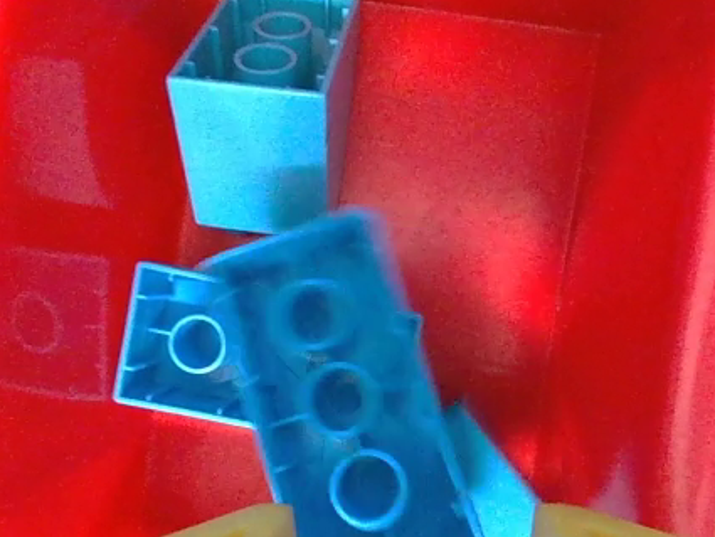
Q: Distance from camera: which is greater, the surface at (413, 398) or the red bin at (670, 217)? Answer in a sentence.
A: The surface at (413, 398) is further.
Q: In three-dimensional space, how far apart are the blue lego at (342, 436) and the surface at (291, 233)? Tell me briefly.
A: roughly 42 millimeters
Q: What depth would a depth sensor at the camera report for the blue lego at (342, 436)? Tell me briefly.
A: About 122 millimeters.
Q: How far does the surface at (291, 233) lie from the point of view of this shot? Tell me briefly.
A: About 135 millimeters.
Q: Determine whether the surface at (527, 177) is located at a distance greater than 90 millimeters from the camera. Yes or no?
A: yes
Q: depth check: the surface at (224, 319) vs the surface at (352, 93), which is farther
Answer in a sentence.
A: That would be the surface at (352, 93).
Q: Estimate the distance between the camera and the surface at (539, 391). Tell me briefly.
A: Around 159 millimeters.
